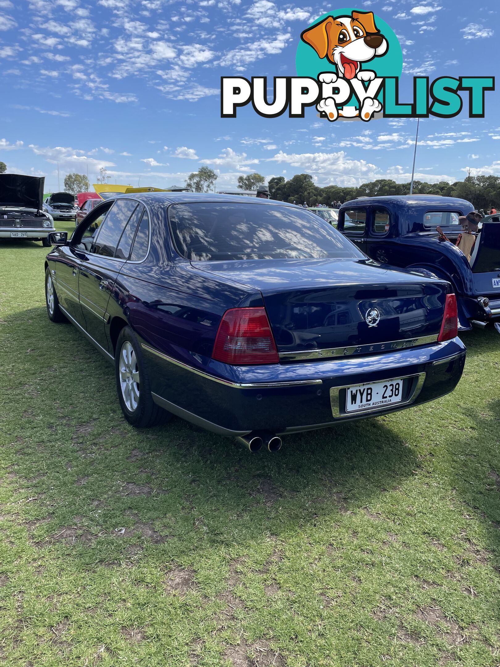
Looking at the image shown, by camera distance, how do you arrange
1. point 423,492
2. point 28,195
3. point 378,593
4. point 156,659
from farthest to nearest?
point 28,195 > point 423,492 > point 378,593 > point 156,659

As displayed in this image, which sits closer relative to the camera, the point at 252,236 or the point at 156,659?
the point at 156,659

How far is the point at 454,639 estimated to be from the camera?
1797mm

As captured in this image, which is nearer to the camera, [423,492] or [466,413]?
[423,492]

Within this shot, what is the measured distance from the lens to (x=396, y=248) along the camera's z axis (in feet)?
21.6

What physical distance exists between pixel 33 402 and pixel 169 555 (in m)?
2.04

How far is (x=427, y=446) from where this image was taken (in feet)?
10.7

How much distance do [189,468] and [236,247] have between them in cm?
138

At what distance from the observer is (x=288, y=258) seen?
3076 mm

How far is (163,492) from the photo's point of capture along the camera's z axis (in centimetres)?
262

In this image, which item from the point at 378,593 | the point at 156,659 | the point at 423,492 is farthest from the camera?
the point at 423,492

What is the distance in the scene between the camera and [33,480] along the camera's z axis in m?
2.68

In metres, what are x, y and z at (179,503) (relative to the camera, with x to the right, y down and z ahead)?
(-0.37, 0.88, 2.53)

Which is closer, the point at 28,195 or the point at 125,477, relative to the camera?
the point at 125,477

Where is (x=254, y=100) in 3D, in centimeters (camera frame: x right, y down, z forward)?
(12, -643, 1352)

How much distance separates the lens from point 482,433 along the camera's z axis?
3480 mm

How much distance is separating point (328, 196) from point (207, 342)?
263ft

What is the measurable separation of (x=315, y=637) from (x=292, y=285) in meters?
1.50

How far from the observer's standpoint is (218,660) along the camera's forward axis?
168 centimetres

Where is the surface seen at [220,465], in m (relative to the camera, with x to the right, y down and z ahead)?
(-0.17, 0.78, 2.90)

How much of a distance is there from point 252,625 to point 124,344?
2.04 meters

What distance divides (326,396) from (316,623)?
0.98 meters

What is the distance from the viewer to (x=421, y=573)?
211 centimetres
